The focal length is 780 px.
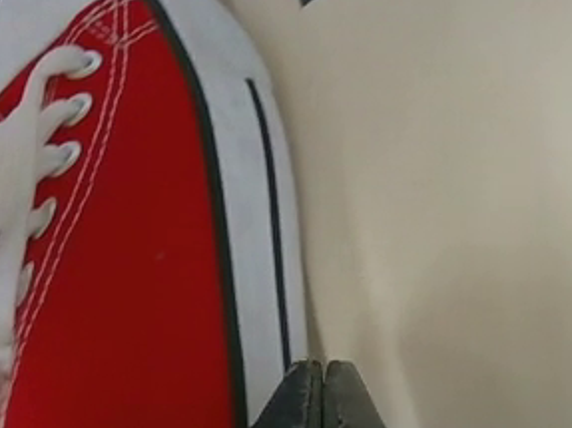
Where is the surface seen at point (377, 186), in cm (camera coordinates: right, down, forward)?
(2.1, -0.6, 18.1)

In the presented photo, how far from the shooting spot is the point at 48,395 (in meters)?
0.158

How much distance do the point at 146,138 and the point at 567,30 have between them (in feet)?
0.308

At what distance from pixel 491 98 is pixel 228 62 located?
0.214ft

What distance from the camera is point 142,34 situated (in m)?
0.194

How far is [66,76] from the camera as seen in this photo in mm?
198

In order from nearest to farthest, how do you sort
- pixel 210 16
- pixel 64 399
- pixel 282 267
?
pixel 64 399, pixel 282 267, pixel 210 16

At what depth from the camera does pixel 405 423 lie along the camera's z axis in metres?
0.159

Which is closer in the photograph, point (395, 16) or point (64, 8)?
point (395, 16)

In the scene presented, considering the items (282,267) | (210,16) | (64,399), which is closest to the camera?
(64,399)

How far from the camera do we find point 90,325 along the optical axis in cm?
16.4

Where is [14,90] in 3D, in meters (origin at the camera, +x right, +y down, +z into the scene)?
(-0.071, -0.032, 0.211)

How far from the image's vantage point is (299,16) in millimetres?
217

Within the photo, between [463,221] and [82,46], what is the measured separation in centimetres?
10.5

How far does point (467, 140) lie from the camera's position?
0.169 m

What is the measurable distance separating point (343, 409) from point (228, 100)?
0.094 meters

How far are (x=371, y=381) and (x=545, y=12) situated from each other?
87 mm

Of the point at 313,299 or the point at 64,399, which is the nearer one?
the point at 64,399

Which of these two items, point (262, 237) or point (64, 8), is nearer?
point (262, 237)

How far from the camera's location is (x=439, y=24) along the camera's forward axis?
0.184 meters

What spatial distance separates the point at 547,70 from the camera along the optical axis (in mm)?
162

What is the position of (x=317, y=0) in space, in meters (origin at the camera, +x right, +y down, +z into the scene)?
(0.009, -0.057, 0.214)

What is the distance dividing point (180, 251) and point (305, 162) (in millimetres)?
47
